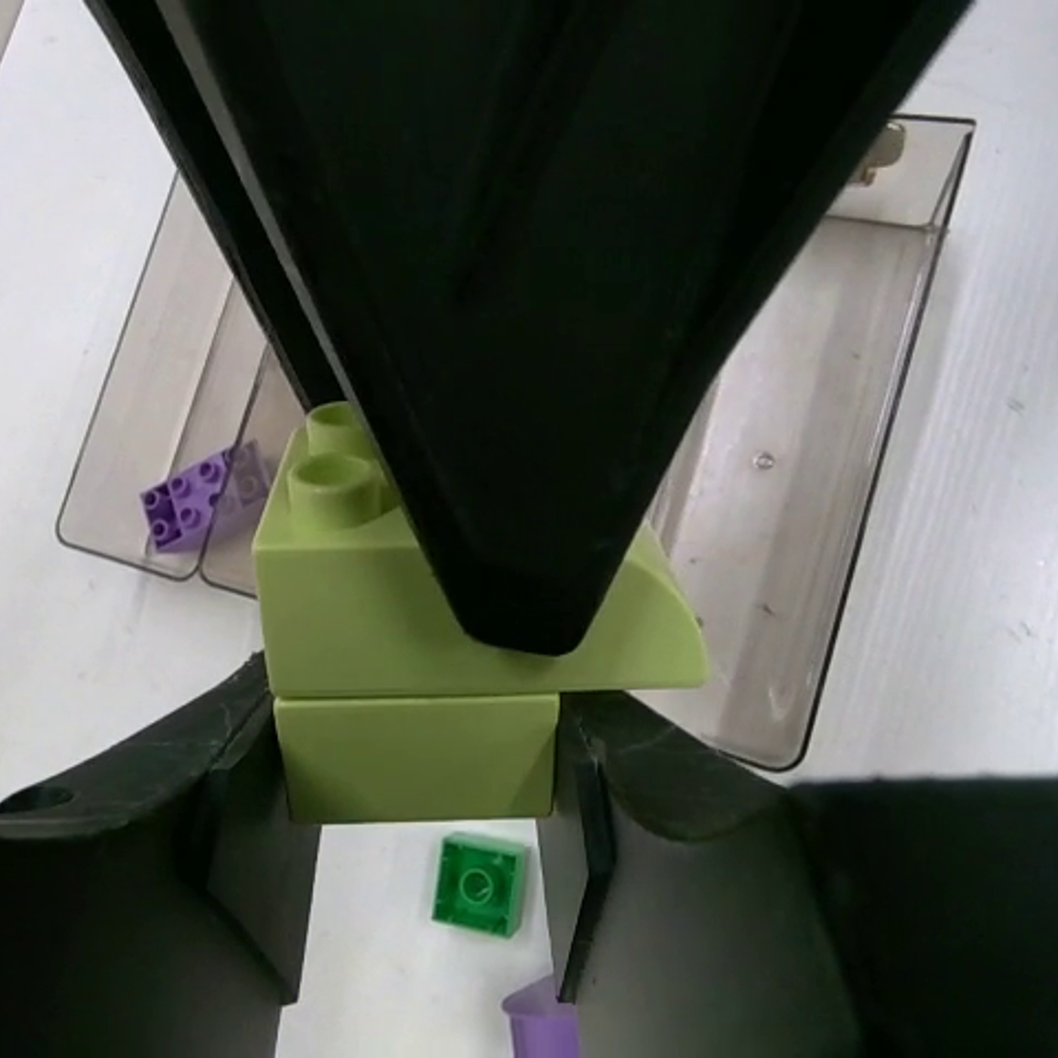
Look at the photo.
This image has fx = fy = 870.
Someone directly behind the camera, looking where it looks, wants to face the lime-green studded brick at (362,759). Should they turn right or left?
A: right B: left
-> B
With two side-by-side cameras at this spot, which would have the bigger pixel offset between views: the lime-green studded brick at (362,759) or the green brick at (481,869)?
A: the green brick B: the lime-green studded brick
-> B
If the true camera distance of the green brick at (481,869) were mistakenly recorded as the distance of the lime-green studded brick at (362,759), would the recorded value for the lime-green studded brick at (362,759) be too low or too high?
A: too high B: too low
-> A
